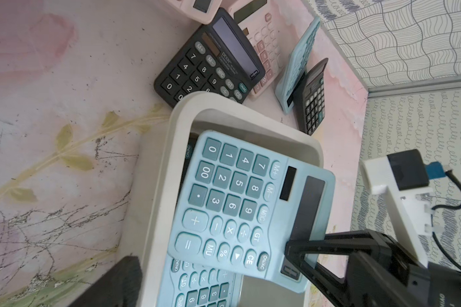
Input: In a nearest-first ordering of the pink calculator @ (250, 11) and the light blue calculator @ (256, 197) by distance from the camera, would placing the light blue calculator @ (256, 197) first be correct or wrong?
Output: correct
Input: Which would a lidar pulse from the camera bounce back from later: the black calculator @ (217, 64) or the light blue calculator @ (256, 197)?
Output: the black calculator
